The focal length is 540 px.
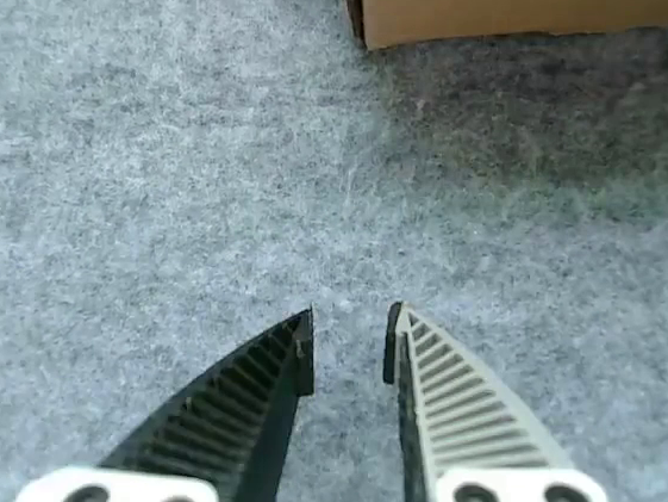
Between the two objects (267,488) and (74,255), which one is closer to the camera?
(267,488)

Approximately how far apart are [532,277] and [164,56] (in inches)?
4.31

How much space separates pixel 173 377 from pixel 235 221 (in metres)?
0.042

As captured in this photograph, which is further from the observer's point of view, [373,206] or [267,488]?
[373,206]

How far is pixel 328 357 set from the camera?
0.441 ft

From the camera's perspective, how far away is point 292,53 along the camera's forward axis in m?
0.139

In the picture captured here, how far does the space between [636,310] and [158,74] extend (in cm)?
13.3

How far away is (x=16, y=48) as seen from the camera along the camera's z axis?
0.470 ft

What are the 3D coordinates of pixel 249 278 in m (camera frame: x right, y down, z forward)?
(-0.021, 0.007, 0.136)

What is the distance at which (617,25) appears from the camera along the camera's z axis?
0.134 metres

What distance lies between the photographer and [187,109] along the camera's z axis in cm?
14.0

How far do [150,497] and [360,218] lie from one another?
8.1 centimetres

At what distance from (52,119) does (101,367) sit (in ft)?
0.216

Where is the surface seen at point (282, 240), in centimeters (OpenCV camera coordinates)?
(-1.3, -0.3, 13.7)

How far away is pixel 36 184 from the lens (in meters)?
0.141

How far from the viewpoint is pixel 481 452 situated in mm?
77

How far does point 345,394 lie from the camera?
134 mm

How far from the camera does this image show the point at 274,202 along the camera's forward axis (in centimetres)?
13.7

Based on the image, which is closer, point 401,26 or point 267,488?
point 267,488

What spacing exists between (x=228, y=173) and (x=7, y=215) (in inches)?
2.31

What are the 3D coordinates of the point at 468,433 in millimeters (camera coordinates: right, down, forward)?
(20, 27, 80)
